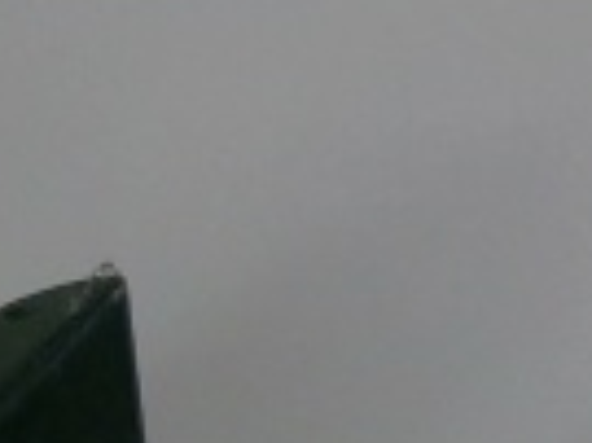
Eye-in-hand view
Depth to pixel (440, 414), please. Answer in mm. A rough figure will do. 159 millimeters
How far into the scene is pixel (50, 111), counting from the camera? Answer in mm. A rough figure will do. 235 millimeters
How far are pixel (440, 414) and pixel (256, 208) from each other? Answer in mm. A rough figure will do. 63 millimeters
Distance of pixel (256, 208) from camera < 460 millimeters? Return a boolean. True
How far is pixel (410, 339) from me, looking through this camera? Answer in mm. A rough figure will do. 170 millimeters
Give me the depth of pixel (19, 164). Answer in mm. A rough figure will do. 225 millimeters
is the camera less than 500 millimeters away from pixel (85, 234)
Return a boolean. True
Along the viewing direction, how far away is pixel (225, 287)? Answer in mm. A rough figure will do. 189 millimeters
